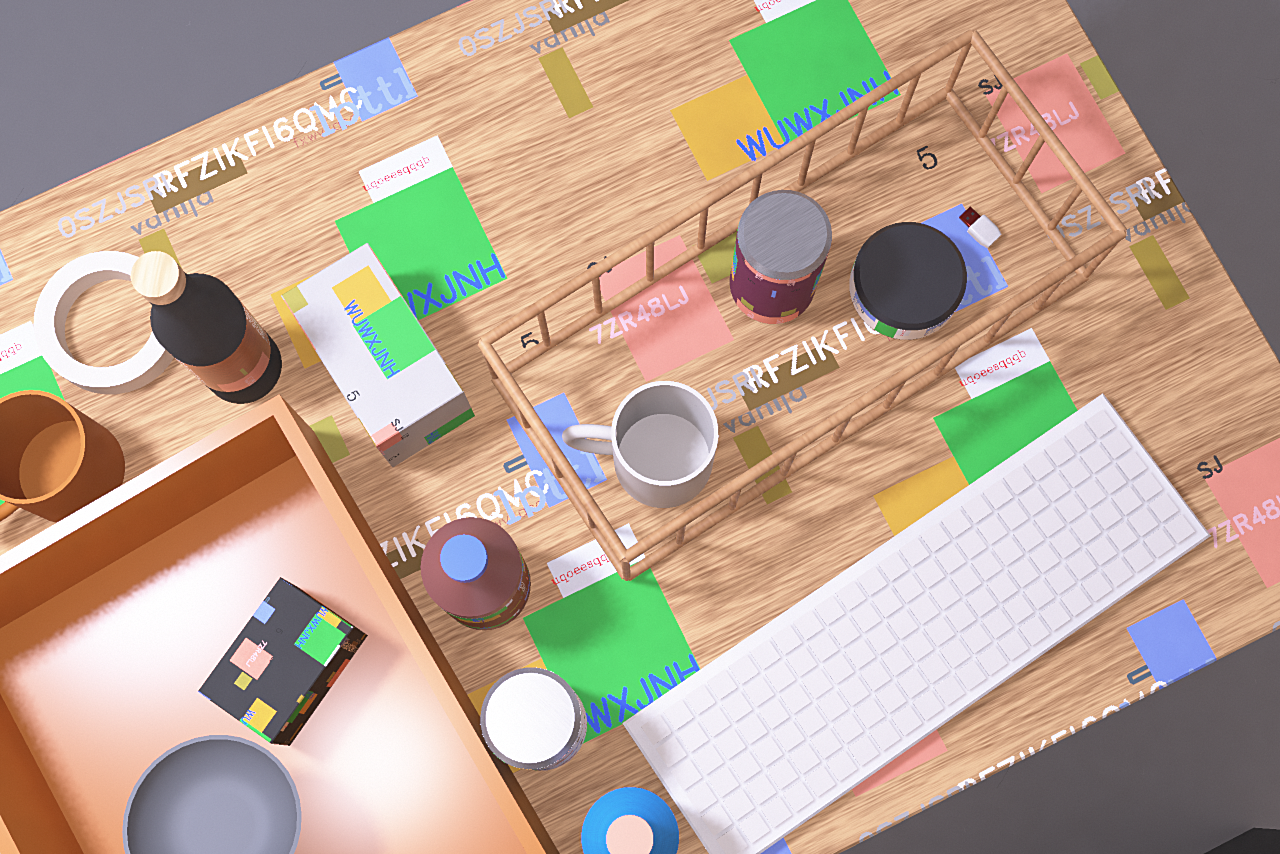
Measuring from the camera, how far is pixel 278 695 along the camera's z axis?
3.747 ft

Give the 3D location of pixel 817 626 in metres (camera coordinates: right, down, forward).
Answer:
(0.129, 0.144, 1.200)

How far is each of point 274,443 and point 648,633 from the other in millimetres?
304

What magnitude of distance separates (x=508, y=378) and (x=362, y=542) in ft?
0.492

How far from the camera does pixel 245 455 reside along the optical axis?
117.4 centimetres

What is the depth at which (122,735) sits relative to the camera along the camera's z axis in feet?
3.934

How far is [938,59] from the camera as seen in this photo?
119.4 centimetres

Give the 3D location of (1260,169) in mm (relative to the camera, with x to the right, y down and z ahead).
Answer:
(745, -309, 1990)

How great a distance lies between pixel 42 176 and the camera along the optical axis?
1993mm

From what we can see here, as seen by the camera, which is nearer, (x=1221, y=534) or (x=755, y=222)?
(x=755, y=222)

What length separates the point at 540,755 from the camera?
1.078 m

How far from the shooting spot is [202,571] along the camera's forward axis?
1.224 metres

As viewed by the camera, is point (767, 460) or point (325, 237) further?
point (325, 237)

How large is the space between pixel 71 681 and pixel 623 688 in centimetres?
40.2

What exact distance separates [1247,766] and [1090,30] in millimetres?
891

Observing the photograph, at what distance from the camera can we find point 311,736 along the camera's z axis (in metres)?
1.199
